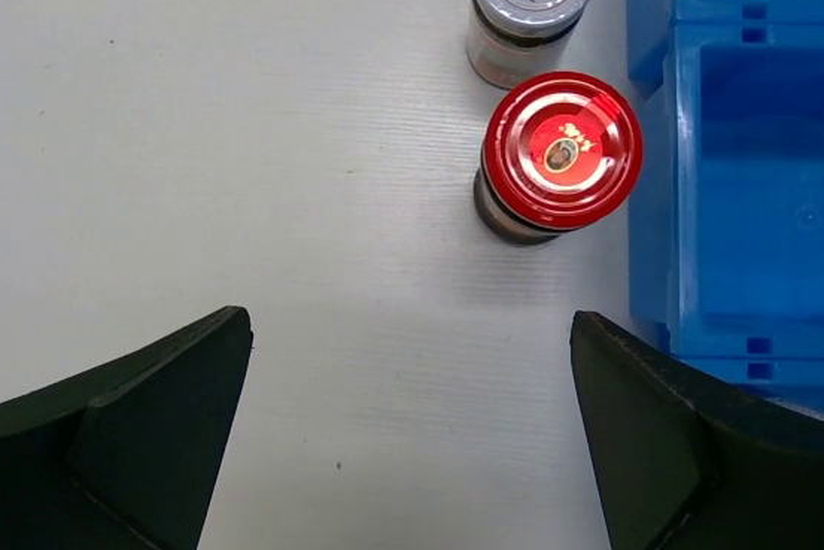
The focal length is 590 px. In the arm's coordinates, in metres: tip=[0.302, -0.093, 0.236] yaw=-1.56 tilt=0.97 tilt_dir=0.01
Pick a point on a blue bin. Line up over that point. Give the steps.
Blue bin: pixel (772, 207)
Where the gripper would land: (421, 313)
Error right in the image: about 0.222 m
Error up in the image: about 0.067 m
Image right, in the arm's axes = (cos(yaw), sin(yaw)) = (cos(-1.56), sin(-1.56)) = (0.011, -1.000)
Image up, in the arm's axes = (-sin(yaw), cos(yaw)) = (1.000, 0.011)
Move = error right * image right + error up * image up = 0.222 * (0.011, -1.000) + 0.067 * (1.000, 0.011) = (0.069, -0.221) m
Goal = tip + move = (0.302, -0.093) + (0.069, -0.221) = (0.371, -0.314) m
Length of the move = sqrt(0.069^2 + (-0.221)^2) = 0.232 m
Lined up before moving (within 0.02 m)? 0.232 >= 0.02, so no
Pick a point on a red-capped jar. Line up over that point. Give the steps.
Red-capped jar: pixel (561, 161)
Where the gripper would land: (421, 313)
Error right in the image: about 0.060 m
Error up in the image: about 0.064 m
Image right, in the arm's axes = (cos(yaw), sin(yaw)) = (cos(-1.56), sin(-1.56)) = (0.011, -1.000)
Image up, in the arm's axes = (-sin(yaw), cos(yaw)) = (1.000, 0.011)
Move = error right * image right + error up * image up = 0.060 * (0.011, -1.000) + 0.064 * (1.000, 0.011) = (0.065, -0.059) m
Goal = tip + move = (0.302, -0.093) + (0.065, -0.059) = (0.367, -0.152) m
Length of the move = sqrt(0.065^2 + (-0.059)^2) = 0.088 m
Lined up before moving (within 0.02 m)? 0.088 >= 0.02, so no
